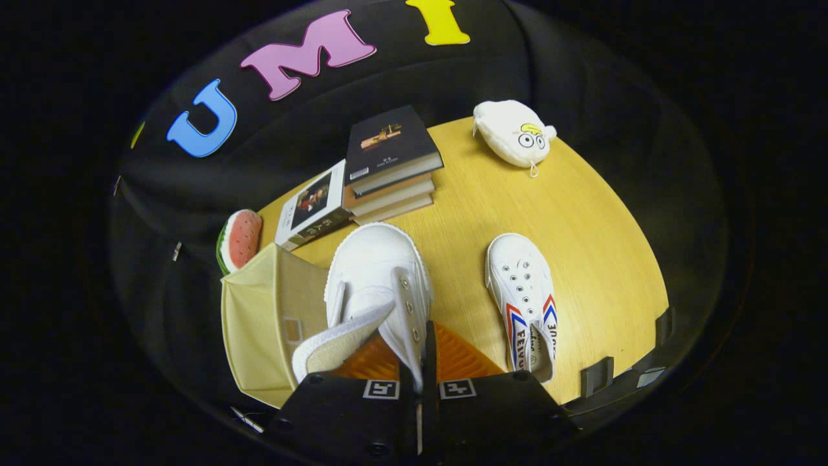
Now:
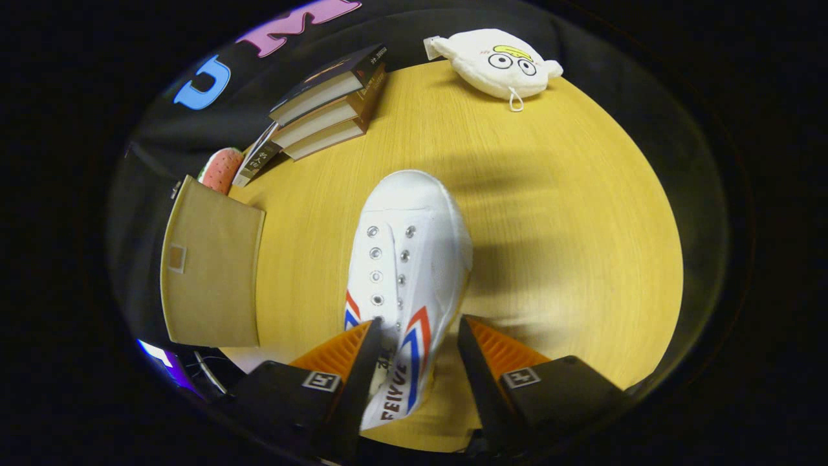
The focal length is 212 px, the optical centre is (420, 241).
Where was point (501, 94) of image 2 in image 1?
[522, 165]
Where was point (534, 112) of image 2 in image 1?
[545, 176]
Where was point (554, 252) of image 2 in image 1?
[583, 260]
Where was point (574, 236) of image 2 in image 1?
[589, 250]
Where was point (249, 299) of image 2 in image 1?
hidden
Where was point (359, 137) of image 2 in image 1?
[429, 206]
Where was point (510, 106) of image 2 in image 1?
[529, 174]
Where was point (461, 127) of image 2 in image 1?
[508, 196]
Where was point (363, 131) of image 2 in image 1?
[432, 200]
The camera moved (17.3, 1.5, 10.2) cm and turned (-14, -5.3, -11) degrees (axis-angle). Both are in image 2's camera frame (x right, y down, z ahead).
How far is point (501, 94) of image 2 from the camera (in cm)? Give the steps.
Match in image 1: (522, 165)
Lens distortion: too large to triangulate
Depth by eye ~ 19.9 cm
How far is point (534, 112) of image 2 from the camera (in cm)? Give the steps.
Match in image 1: (545, 176)
Lens distortion: too large to triangulate
Depth by eye ~ 19.4 cm
